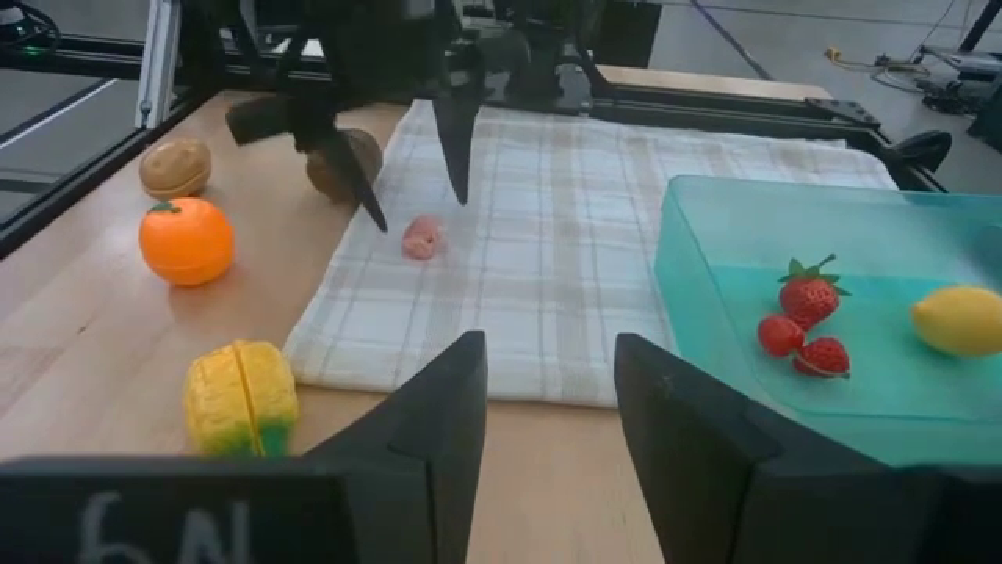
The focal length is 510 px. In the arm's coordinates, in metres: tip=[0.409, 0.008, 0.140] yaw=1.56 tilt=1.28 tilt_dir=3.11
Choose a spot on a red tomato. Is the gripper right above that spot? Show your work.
Red tomato: at (780, 334)
Where the gripper would land: below the image
Offset right in the image: about 0.164 m
Offset up in the image: about 0.145 m
Image right, in the arm's axes = (cos(yaw), sin(yaw)) = (cos(1.56), sin(1.56)) = (0.011, 1.000)
Image up, in the arm's axes = (-sin(yaw), cos(yaw)) = (-1.000, 0.011)
Move = offset right * image right + offset up * image up = 0.164 * (0.011, 1.000) + 0.145 * (-1.000, 0.011) = (-0.143, 0.166) m
Goal = tip + move = (0.409, 0.008) + (-0.143, 0.166) = (0.266, 0.174) m
Distance to move = sqrt((-0.143)^2 + 0.166^2) = 0.219 m
Lined up (within 0.02 m)? 0.219 >= 0.02, so no
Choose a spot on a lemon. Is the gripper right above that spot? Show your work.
Lemon: at (958, 314)
Where the gripper would land: below the image
Offset right in the image: about 0.271 m
Offset up in the image: about 0.152 m
Image right, in the arm's axes = (cos(yaw), sin(yaw)) = (cos(1.56), sin(1.56)) = (0.011, 1.000)
Image up, in the arm's axes = (-sin(yaw), cos(yaw)) = (-1.000, 0.011)
Move = offset right * image right + offset up * image up = 0.271 * (0.011, 1.000) + 0.152 * (-1.000, 0.011) = (-0.149, 0.273) m
Goal = tip + move = (0.409, 0.008) + (-0.149, 0.273) = (0.260, 0.281) m
Distance to move = sqrt((-0.149)^2 + 0.273^2) = 0.311 m
Lined up (within 0.02 m)? 0.311 >= 0.02, so no
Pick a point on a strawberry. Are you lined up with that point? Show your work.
Strawberry: at (808, 295)
Where the gripper would land: below the image
Offset right in the image: about 0.191 m
Offset up in the image: about 0.171 m
Image right, in the arm's axes = (cos(yaw), sin(yaw)) = (cos(1.56), sin(1.56)) = (0.011, 1.000)
Image up, in the arm's axes = (-sin(yaw), cos(yaw)) = (-1.000, 0.011)
Move = offset right * image right + offset up * image up = 0.191 * (0.011, 1.000) + 0.171 * (-1.000, 0.011) = (-0.169, 0.193) m
Goal = tip + move = (0.409, 0.008) + (-0.169, 0.193) = (0.240, 0.201) m
Distance to move = sqrt((-0.169)^2 + 0.193^2) = 0.257 m
Lined up (within 0.02 m)? 0.257 >= 0.02, so no
